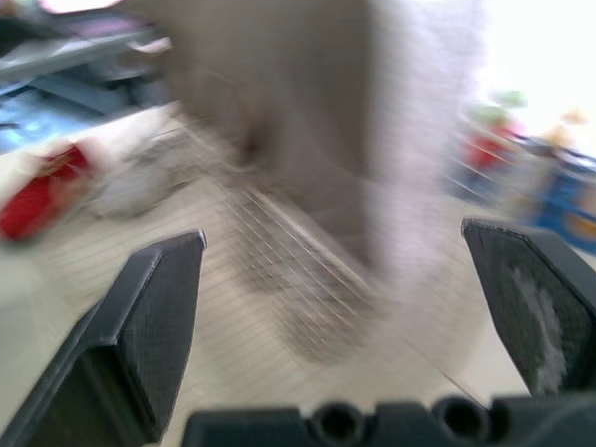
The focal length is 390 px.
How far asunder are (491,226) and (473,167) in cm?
42.0

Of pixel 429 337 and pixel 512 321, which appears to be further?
pixel 429 337

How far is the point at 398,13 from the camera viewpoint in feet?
0.372

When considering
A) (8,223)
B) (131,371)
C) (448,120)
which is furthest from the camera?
(8,223)

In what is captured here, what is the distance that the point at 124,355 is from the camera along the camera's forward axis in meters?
0.062

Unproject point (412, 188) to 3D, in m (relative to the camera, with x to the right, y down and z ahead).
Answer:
(0.046, -0.014, 0.157)

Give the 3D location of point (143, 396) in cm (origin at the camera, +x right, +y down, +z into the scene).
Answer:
(-2.6, 2.9, 6.6)

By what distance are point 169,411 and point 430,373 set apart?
0.298 m

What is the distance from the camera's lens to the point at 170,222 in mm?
488

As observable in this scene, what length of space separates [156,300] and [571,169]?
454 mm

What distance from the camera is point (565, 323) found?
6.4cm

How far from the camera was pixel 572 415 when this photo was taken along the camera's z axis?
0.045 m

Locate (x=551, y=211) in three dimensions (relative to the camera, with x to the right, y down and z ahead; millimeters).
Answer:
(279, -13, 420)

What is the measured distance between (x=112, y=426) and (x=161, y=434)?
1.2 centimetres

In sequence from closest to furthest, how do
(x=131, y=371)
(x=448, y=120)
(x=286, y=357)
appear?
(x=131, y=371) → (x=448, y=120) → (x=286, y=357)

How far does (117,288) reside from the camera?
2.74 inches

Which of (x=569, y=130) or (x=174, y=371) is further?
(x=569, y=130)

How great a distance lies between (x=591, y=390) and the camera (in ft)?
0.199

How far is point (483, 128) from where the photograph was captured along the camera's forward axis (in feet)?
1.463

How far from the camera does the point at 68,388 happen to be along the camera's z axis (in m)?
0.056

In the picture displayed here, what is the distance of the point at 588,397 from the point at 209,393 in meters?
0.317

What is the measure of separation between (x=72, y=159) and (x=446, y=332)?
0.491 m

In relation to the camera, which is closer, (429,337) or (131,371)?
(131,371)
